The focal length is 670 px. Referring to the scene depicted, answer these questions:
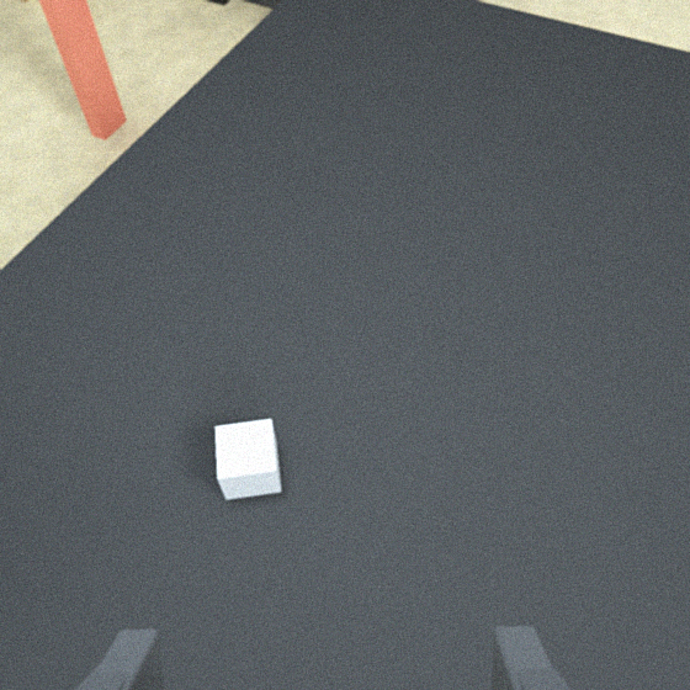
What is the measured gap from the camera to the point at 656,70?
26.44 inches

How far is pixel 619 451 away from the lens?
0.44 meters

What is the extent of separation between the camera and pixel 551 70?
2.212ft

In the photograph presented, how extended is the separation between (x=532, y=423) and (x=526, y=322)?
0.278 feet

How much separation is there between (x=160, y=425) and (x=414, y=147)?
0.34 meters

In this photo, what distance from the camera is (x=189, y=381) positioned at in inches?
18.56

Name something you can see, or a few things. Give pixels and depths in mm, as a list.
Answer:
- block (247, 458): 399 mm

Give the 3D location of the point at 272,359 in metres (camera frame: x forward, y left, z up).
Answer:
(0.481, 0.052, -0.010)

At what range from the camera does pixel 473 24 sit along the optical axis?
72.5cm

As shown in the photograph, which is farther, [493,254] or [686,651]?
[493,254]

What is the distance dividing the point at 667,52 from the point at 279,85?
0.40 metres

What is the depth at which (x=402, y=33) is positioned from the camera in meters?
0.72

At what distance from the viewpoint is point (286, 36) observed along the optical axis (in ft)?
2.35

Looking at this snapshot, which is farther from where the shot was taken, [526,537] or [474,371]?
[474,371]

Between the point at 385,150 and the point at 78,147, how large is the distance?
124.9 cm

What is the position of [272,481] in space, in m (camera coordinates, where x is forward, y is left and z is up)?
(0.408, 0.044, -0.083)

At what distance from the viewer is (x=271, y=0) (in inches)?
75.92

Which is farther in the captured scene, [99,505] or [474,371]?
[474,371]
